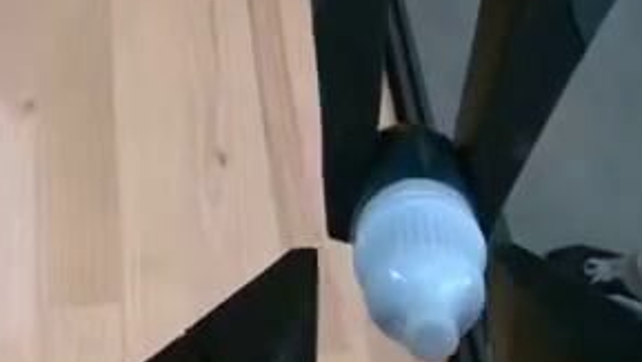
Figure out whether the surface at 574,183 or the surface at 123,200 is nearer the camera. The surface at 123,200 is closer to the camera.
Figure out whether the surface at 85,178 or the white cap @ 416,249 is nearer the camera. The white cap @ 416,249 is closer to the camera.
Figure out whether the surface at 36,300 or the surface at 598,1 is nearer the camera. The surface at 598,1 is closer to the camera.
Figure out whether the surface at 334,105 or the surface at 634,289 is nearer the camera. The surface at 334,105 is closer to the camera.
